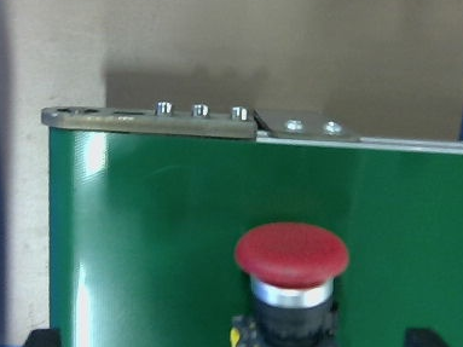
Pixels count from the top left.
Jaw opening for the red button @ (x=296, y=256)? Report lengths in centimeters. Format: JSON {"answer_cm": 2.5}
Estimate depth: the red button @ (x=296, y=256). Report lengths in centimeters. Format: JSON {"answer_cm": 21.0}
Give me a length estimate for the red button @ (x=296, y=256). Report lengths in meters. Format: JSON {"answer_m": 0.043}
